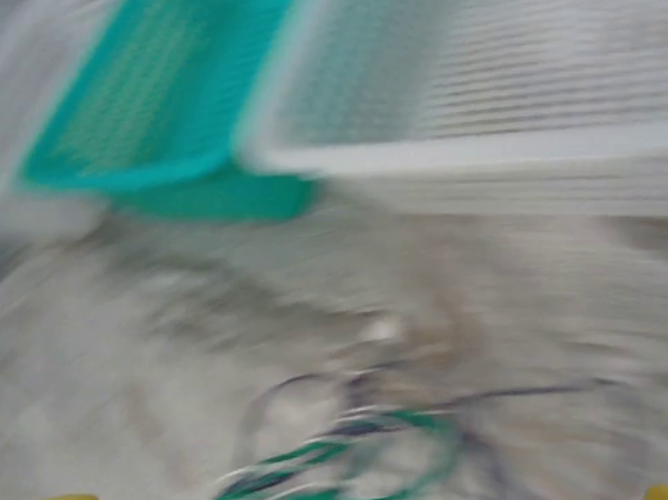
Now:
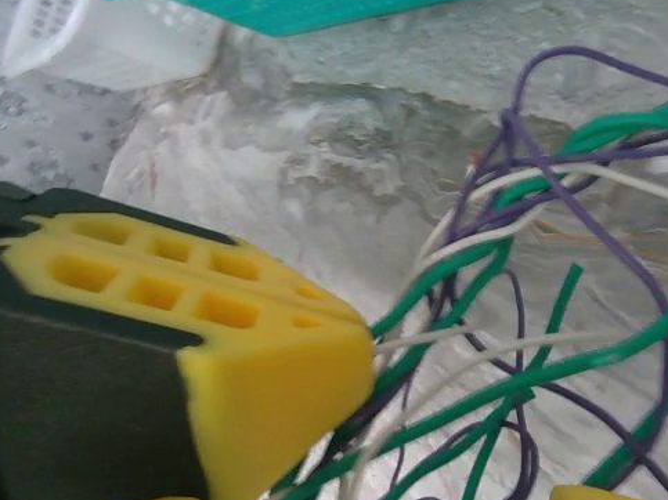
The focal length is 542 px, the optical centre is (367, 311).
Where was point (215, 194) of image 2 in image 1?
[85, 334]
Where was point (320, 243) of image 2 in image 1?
[168, 376]
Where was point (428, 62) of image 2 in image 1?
[249, 259]
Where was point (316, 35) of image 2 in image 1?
[176, 225]
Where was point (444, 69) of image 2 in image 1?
[259, 265]
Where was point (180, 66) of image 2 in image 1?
[64, 233]
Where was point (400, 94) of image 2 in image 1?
[231, 277]
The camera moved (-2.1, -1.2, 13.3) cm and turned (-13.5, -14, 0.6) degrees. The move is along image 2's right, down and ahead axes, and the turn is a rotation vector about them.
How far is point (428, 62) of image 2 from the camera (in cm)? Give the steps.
Same point in image 1: (249, 259)
Lens distortion: small
Corrected for the turn = (249, 259) rotated by (13.5, 14, -0.6) degrees = (380, 127)
Parallax in y = 127 - 62 = 65 px
Pixels from centre = 127 - 311 = -184 px
Depth = (focal length * move down - pixels from centre * move ahead) / parallax = (542 * (-1.2) - (-184) * 13.3) / 65 = (-650.4 - (-2447.2)) / 65 = 1796.8 / 65 = 27.6 cm
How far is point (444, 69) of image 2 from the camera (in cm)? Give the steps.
Same point in image 1: (259, 265)
Lens distortion: small
Corrected for the turn = (259, 265) rotated by (13.5, 14, -0.6) degrees = (390, 133)
Parallax in y = 133 - 69 = 64 px
Pixels from centre = 133 - 311 = -178 px
Depth = (focal length * move down - pixels from centre * move ahead) / parallax = (542 * (-1.2) - (-178) * 13.3) / 64 = (-650.4 - (-2367.4)) / 64 = 1717 / 64 = 26.8 cm
